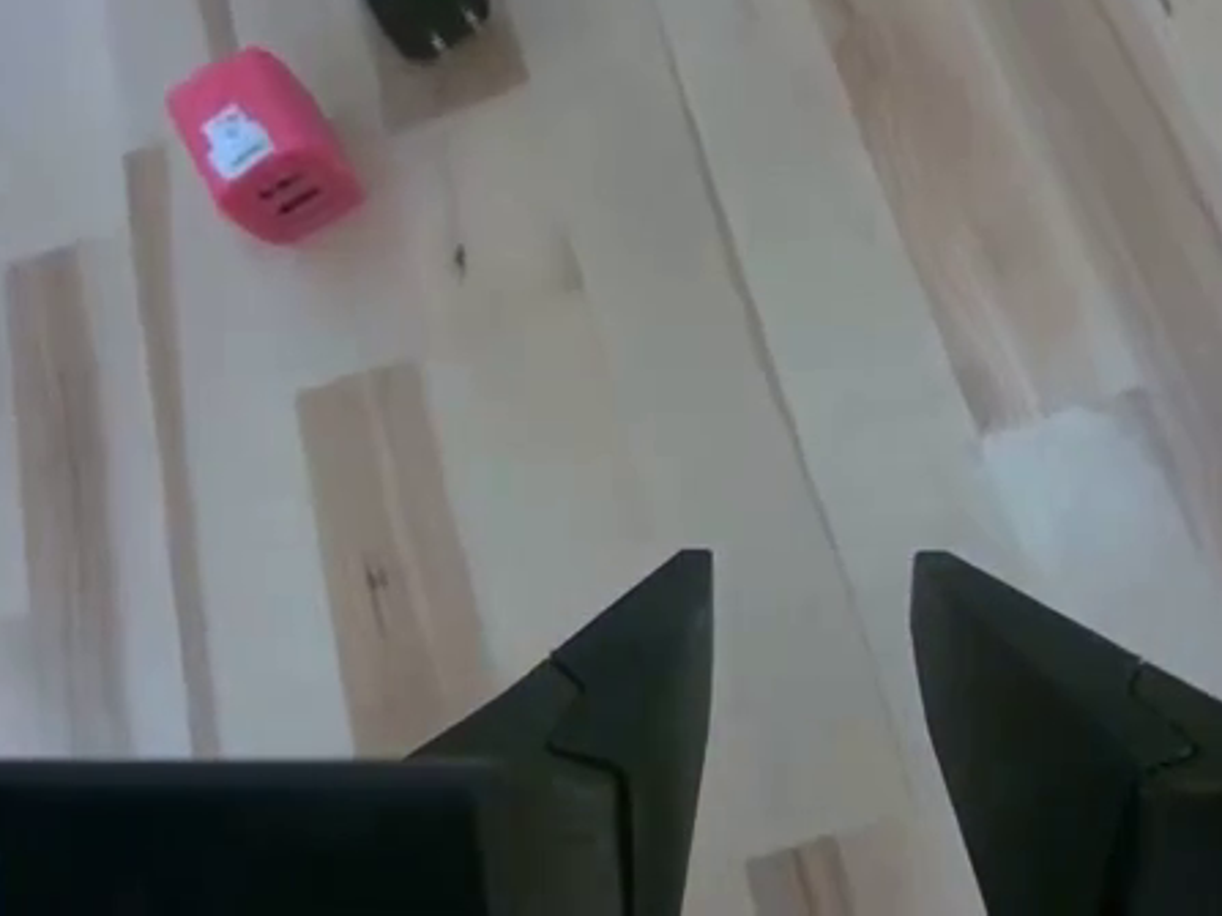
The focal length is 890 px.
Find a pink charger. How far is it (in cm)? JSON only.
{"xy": [255, 132], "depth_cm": 24.0}
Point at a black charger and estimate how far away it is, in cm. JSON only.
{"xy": [419, 4], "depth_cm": 25.8}
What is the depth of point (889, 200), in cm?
24.8
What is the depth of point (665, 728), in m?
0.071
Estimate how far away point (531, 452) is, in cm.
24.3
